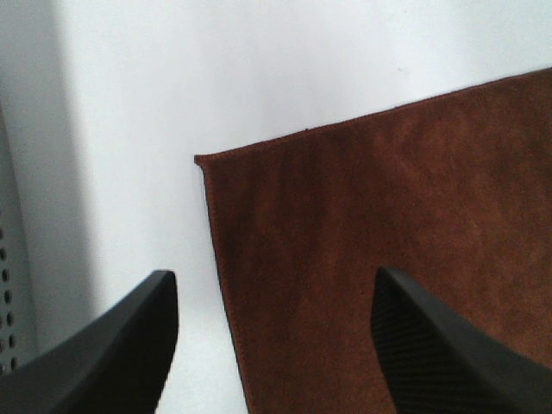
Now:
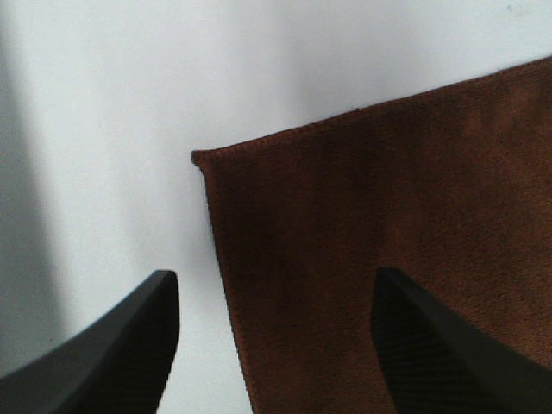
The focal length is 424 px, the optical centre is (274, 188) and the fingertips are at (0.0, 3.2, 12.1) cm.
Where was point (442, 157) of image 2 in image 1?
[361, 160]
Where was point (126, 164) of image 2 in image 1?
[144, 166]
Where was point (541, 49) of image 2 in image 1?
[420, 95]
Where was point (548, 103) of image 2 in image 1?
[426, 127]
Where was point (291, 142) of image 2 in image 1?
[263, 150]
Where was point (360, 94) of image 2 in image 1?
[308, 117]
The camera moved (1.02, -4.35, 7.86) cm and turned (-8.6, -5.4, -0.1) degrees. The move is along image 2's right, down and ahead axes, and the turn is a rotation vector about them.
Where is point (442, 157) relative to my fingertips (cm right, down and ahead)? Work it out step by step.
Match in image 1: (361, 160)
Lens distortion: small
Corrected for the turn = (361, 160) rotated by (8.6, 5.4, 0.1) degrees = (406, 94)
Parallax in y = 94 - 157 = -63 px
Pixels from centre = 94 - 188 = -94 px
Depth = (focal length * move down - pixels from centre * move ahead) / parallax = (424 * (-4.35) - (-94) * 7.86) / (-63) = (-1844.4 - (-738.84)) / (-63) = -1105.56 / (-63) = 17.5 cm
Right of the camera = (x - centre x) * depth / focal length = (442 - 274) * 17.5 / 424 = 6.9 cm
Down from the camera = (y - centre y) * depth / focal length = (157 - 188) * 17.5 / 424 = -1.3 cm
From the fingertips = (right, down, depth) - fingertips = (6.9, -1.3, 17.5) - (0.0, 3.2, 12.1) = (6.9, -4.5, 5.4) cm
Between the fingers? no
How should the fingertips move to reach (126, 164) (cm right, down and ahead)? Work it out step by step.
Match in image 1: (144, 166)
Lens distortion: small
Corrected for the turn = (144, 166) rotated by (8.6, 5.4, 0.1) degrees = (185, 102)
Parallax in y = 102 - 164 = -62 px
Pixels from centre = 102 - 188 = -86 px
Depth = (focal length * move down - pixels from centre * move ahead) / parallax = (424 * (-4.35) - (-86) * 7.86) / (-62) = (-1844.4 - (-675.96)) / (-62) = -1168.44 / (-62) = 18.8 cm
Right of the camera = (x - centre x) * depth / focal length = (126 - 274) * 18.8 / 424 = -6.6 cm
Down from the camera = (y - centre y) * depth / focal length = (164 - 188) * 18.8 / 424 = -1.1 cm
From the fingertips = (right, down, depth) - fingertips = (-6.6, -1.1, 18.8) - (0.0, 3.2, 12.1) = (-6.6, -4.3, 6.7) cm
Between the fingers? no
